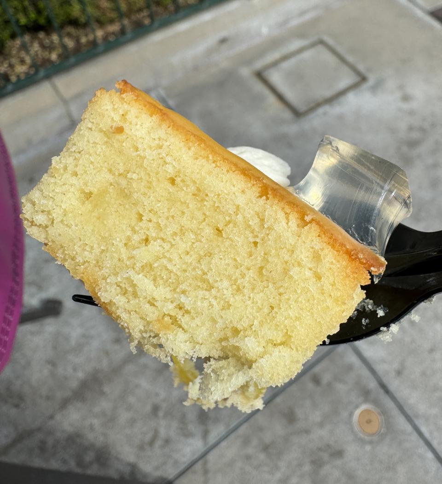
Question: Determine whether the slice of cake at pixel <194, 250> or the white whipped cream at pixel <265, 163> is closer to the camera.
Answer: the slice of cake

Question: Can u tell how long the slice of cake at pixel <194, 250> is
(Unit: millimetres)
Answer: 58 millimetres

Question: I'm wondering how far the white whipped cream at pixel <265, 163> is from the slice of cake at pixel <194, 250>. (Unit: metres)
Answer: 0.03 metres

